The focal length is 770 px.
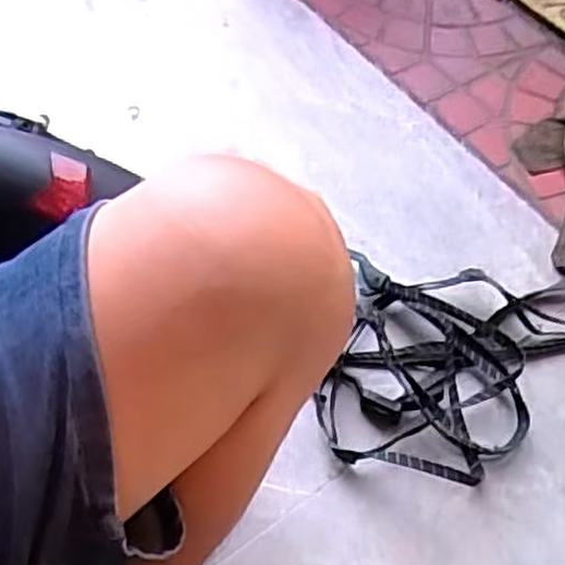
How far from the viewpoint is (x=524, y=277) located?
2.866ft

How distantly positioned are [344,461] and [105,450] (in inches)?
17.15

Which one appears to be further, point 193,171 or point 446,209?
point 446,209

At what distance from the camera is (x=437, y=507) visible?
29.14 inches

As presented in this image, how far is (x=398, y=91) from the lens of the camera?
1018 millimetres

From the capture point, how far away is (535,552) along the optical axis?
72.5 cm

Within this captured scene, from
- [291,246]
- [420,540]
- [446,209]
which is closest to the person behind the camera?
[291,246]

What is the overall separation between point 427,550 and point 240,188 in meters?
0.50

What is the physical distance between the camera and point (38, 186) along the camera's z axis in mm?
606

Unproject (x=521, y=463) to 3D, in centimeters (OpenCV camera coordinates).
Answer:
(23.9, 18.3, 76.6)

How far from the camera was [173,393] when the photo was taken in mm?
347

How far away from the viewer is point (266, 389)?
1.214 ft

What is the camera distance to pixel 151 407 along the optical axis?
13.73 inches

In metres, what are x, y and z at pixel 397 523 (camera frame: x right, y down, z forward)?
(0.112, 0.236, 0.731)

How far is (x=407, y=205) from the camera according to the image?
0.94m

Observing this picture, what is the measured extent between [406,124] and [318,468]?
463 mm

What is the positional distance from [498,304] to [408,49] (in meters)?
0.41

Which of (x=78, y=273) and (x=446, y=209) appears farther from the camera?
(x=446, y=209)

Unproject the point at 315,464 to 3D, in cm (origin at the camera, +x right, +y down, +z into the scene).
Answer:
(3.3, 18.5, 76.0)

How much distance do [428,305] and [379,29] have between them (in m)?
0.45

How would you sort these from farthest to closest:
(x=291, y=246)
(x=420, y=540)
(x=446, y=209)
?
(x=446, y=209) → (x=420, y=540) → (x=291, y=246)

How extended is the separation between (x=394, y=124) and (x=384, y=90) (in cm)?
5.1
